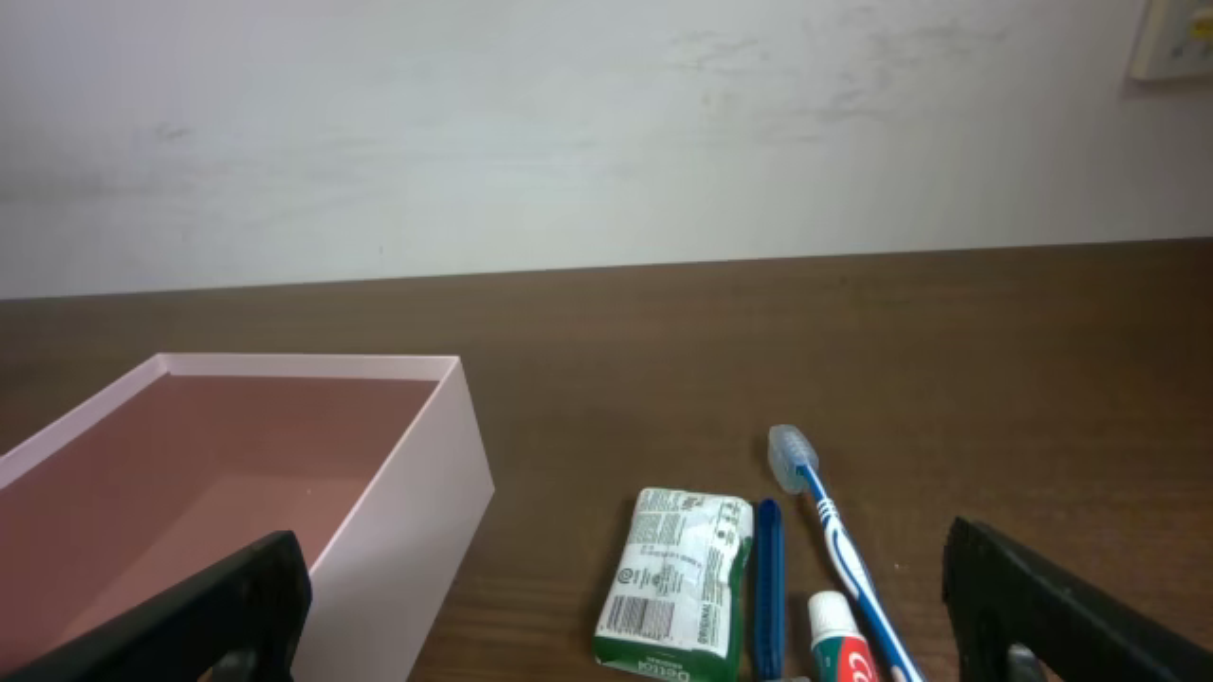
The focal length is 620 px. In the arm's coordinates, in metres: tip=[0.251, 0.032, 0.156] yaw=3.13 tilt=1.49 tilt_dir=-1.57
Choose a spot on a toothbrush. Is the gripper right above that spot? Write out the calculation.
Toothbrush: at (832, 521)
Going straight down, the gripper lands: below the picture
Error right in the picture ~ 0.093 m
Error up in the picture ~ 0.146 m
Picture right, in the arm's axes = (cos(yaw), sin(yaw)) = (cos(3.13), sin(3.13)) = (-1.000, 0.012)
Picture up, in the arm's axes = (-sin(yaw), cos(yaw)) = (-0.012, -1.000)
Move = error right * picture right + error up * picture up = 0.093 * (-1.000, 0.012) + 0.146 * (-0.012, -1.000) = (-0.095, -0.145) m
Goal = tip + move = (0.251, 0.032) + (-0.095, -0.145) = (0.156, -0.113) m
Length of the move = sqrt((-0.095)**2 + (-0.145)**2) = 0.173 m
Lined up (within 0.02 m)? 0.173 >= 0.02, so no
